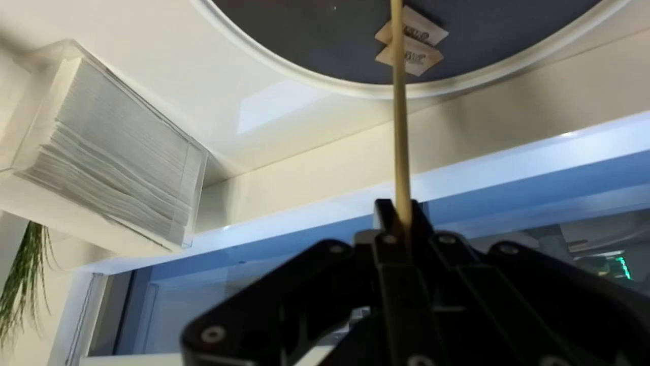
Input: Who is nearer to the camera, the point at x=108, y=165 or the point at x=371, y=18?
Output: the point at x=371, y=18
Input: How far is the point at x=591, y=95 from where the picture was taken, in inches?
Output: 17.4 in
Input: If you stretched a string from the point at x=591, y=95 straight to the point at x=542, y=65, how long would it be, in inches?
Output: 2.6 in
Input: Any idea how far the point at x=0, y=48 is from the point at x=371, y=18, in inches?
Output: 17.4 in
Input: The point at x=542, y=65 is less than 10 in from camera, true?
Output: no
Input: Please estimate how far the point at x=108, y=165 lies from the point at x=160, y=151. In inches, please.
Output: 3.9 in
Input: Give the depth of the point at x=160, y=151 relative to the camera. In inches, please.
Output: 22.0 in
